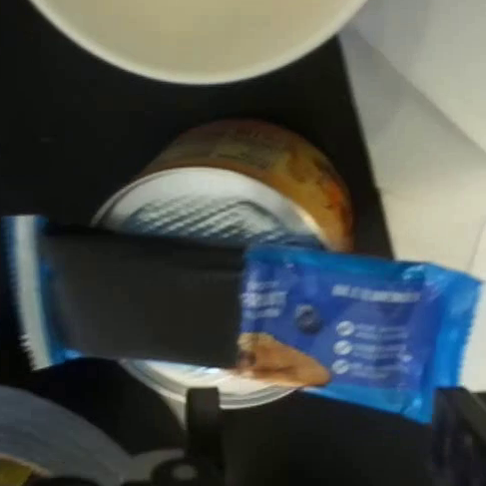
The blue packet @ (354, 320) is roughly 3.9 cm across.
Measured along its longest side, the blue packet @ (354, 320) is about 5.7 cm.
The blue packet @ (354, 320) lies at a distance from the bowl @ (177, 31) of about 9.8 cm.
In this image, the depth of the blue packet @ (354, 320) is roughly 18.4 cm.
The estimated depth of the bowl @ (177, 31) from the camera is 20.8 cm.
